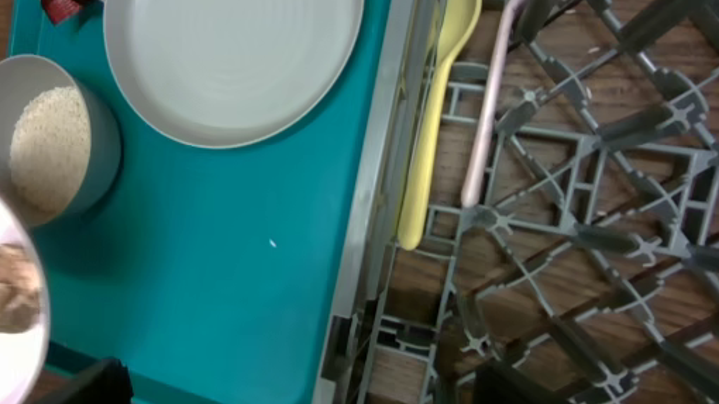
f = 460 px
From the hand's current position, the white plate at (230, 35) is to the left.
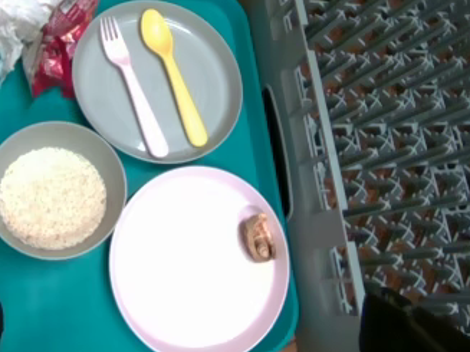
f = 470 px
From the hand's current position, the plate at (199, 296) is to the right.
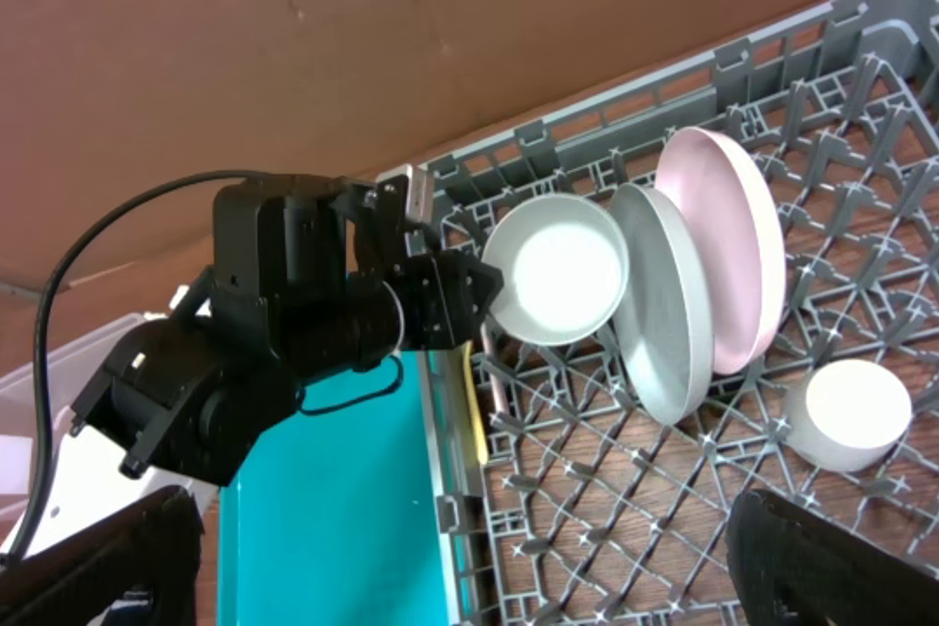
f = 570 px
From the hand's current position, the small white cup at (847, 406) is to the right.
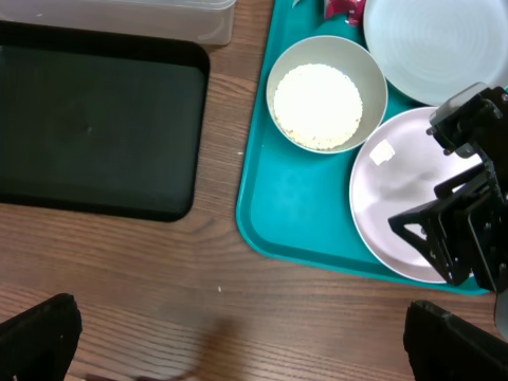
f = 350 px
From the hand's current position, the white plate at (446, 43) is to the right.
